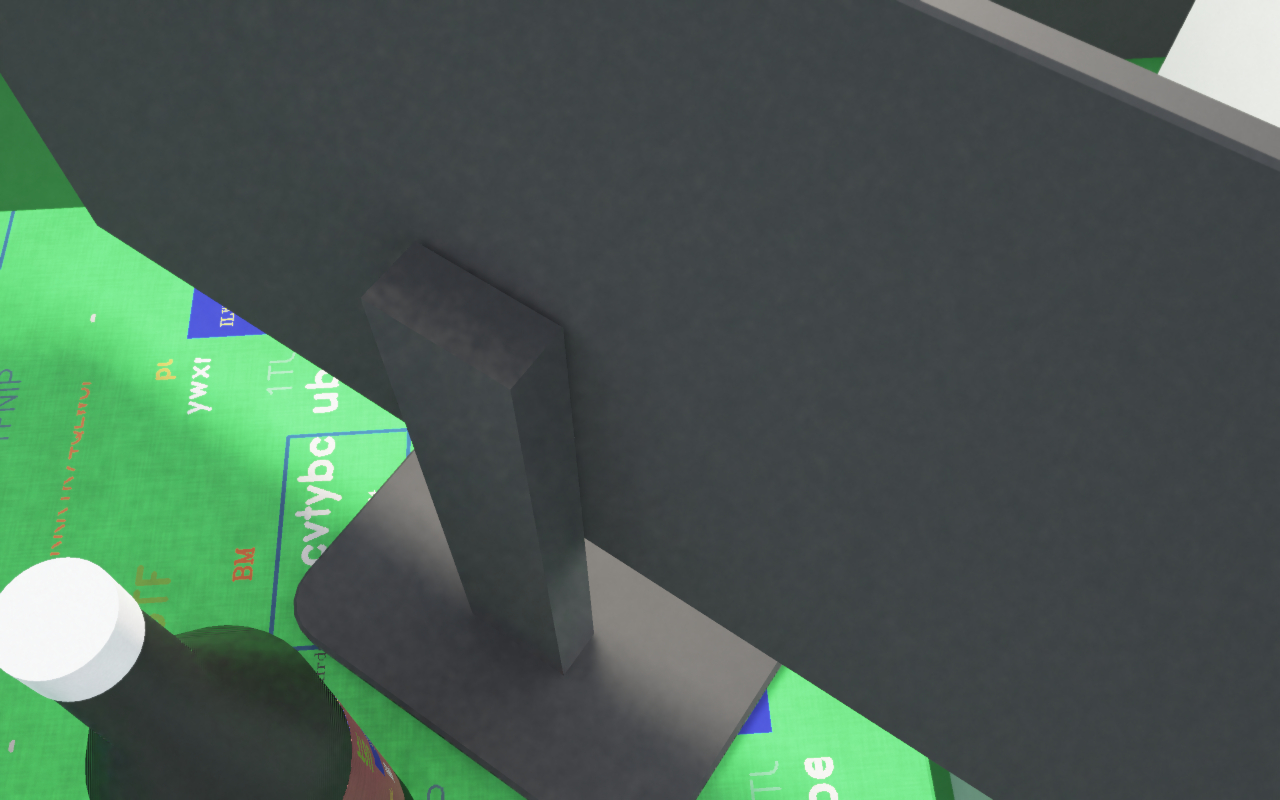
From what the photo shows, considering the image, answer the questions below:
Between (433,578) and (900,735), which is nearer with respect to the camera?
(900,735)

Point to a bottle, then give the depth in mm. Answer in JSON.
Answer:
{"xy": [182, 699], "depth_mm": 320}

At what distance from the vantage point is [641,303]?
309mm

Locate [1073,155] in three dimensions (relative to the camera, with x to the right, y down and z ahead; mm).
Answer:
(69, -39, 190)

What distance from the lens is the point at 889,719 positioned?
432 millimetres

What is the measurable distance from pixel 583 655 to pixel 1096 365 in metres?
0.388

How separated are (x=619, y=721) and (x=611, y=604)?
57 mm

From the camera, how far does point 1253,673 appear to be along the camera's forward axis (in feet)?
0.889

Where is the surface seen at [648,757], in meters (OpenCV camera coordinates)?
(0.004, 0.164, 0.549)

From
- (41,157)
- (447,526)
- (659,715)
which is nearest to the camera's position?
(447,526)

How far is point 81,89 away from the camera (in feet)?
1.427

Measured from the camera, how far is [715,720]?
55.7 cm

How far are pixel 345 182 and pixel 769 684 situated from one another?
330 millimetres

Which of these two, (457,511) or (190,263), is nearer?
(457,511)

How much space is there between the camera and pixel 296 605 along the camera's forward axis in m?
0.586

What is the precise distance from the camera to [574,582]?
498mm

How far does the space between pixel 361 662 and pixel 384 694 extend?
0.062 feet

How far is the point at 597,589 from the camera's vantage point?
0.589 meters
